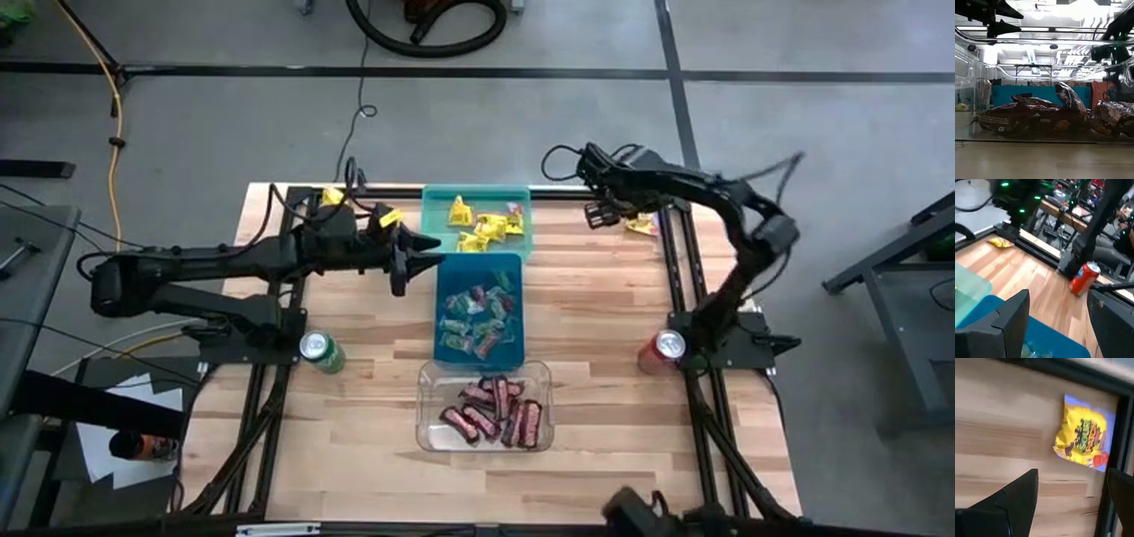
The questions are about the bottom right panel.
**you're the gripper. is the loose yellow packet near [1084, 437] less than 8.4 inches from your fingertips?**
yes

